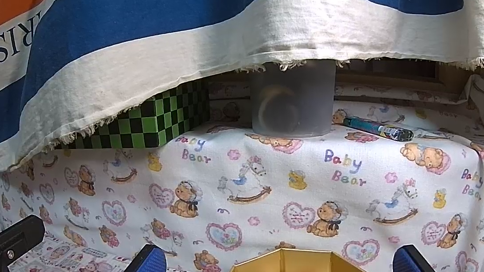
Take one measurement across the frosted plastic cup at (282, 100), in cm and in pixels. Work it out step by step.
Physical span: about 7.7 cm
Edge pixels: (250, 103), (333, 97)
Span in the image = sqrt((333 - 250)^2 + (103 - 97)^2) = 83 px
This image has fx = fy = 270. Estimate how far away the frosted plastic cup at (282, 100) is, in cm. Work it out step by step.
Distance from the camera = focal length * physical span / span in the image = 270 * 7.7 / 83 = 25.0 cm
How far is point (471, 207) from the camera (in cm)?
21.8
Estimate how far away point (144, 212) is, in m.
0.259
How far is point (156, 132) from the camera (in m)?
0.207
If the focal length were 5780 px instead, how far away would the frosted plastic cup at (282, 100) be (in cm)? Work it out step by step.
Distance from the camera = focal length * physical span / span in the image = 5780 * 7.7 / 83 = 536.2 cm
